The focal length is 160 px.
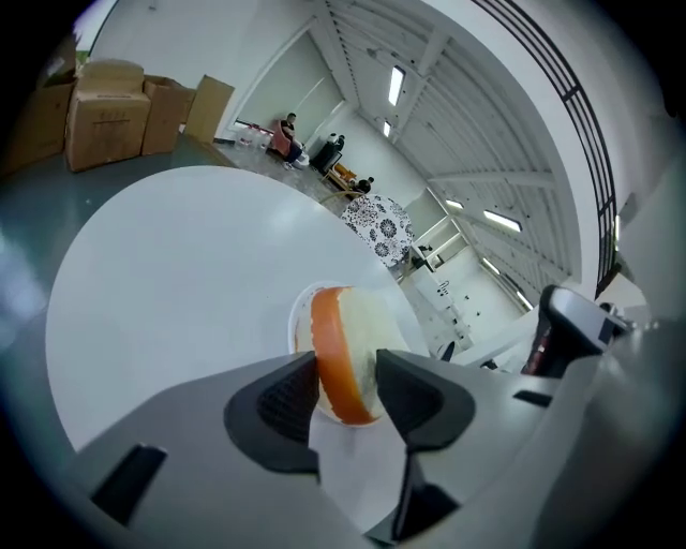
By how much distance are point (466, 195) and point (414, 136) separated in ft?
7.181

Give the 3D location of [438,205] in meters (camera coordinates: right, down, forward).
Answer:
(3.262, -2.394, 4.937)

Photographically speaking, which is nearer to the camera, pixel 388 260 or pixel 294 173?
pixel 388 260

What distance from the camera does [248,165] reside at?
2.137 metres

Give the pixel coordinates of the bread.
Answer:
[349, 355]

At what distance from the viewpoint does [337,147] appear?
4.482 m

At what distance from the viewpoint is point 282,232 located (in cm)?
22.7

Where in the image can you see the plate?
(294, 316)

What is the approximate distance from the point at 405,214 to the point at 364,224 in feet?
0.759

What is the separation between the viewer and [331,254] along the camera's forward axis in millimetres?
290

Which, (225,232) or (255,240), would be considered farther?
(255,240)

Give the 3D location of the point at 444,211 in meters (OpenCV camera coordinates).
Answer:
(3.485, -2.192, 4.979)

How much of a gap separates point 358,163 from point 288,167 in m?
2.798

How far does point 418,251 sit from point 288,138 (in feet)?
13.198

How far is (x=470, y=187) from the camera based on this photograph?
10.361 feet

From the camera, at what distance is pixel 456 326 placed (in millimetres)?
5296

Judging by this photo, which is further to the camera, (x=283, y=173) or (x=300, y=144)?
(x=300, y=144)

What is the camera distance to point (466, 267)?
540.2 centimetres

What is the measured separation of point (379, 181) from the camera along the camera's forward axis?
200.86 inches
